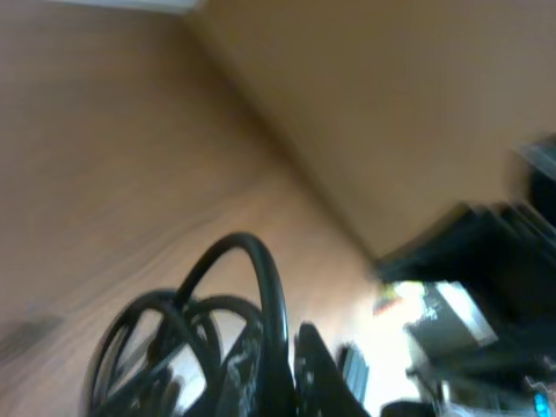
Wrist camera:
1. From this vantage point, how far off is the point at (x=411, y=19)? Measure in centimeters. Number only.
73.7
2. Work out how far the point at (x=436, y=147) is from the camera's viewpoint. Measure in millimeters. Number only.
807
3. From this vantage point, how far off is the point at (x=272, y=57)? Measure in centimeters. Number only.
87.0
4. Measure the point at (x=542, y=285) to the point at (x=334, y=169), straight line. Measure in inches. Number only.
28.6
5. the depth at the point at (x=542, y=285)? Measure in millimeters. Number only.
201
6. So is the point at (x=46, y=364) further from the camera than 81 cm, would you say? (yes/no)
No.
